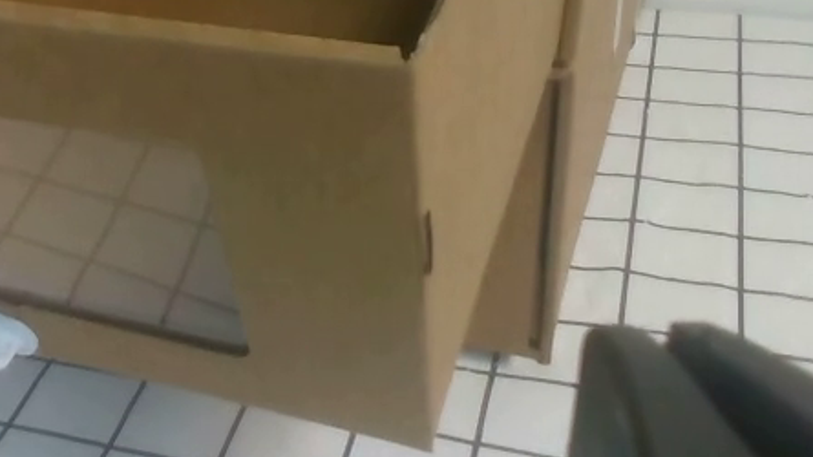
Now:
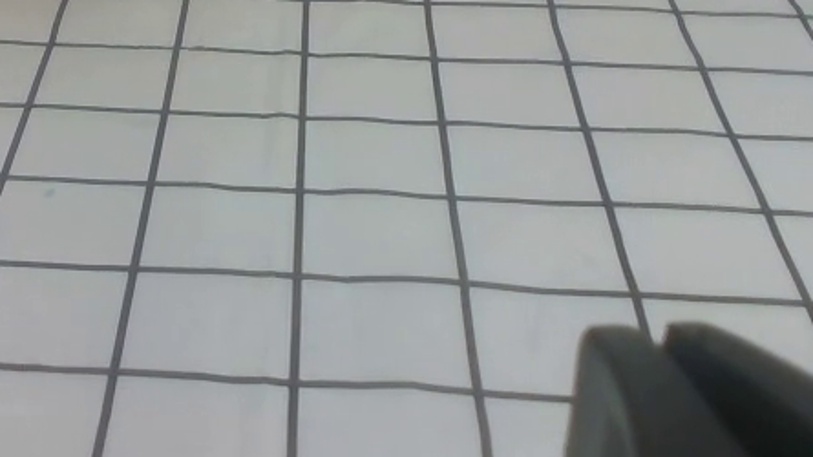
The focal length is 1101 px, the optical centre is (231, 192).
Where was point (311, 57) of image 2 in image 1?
out of view
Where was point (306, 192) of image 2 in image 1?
out of view
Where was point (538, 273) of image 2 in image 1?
out of view
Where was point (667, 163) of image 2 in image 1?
out of view
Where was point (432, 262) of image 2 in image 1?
out of view
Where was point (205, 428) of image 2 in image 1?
out of view
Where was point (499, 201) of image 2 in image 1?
out of view
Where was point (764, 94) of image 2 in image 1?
out of view
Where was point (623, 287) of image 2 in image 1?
out of view
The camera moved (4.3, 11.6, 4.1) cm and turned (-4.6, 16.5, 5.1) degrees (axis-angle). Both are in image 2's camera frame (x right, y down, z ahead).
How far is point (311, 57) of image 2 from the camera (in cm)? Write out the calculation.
Match in image 1: out of view, so can't triangulate
Depth by eye ≈ 41.0 cm
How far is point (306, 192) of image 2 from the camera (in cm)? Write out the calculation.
Match in image 1: out of view, so can't triangulate
Depth by eye ≈ 34.9 cm
